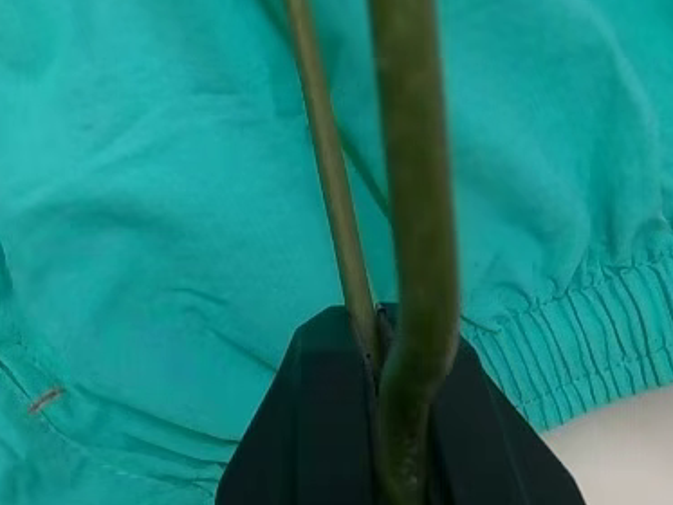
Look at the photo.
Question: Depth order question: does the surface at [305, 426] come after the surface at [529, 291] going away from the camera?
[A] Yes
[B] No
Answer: [B] No

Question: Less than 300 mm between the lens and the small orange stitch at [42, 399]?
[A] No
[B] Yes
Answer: [B] Yes

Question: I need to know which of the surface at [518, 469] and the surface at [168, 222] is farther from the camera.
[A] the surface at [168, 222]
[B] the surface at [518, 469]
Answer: [A] the surface at [168, 222]

